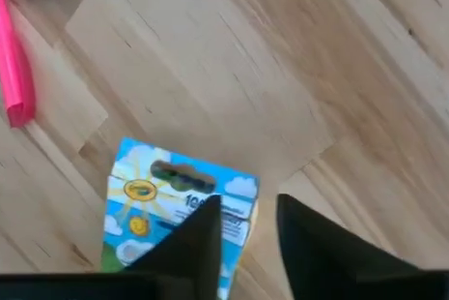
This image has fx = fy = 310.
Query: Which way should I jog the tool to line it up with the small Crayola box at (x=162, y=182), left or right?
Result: Hmm, left.
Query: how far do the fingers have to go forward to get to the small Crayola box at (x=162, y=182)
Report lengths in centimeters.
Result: Looks like 1.5 centimeters.
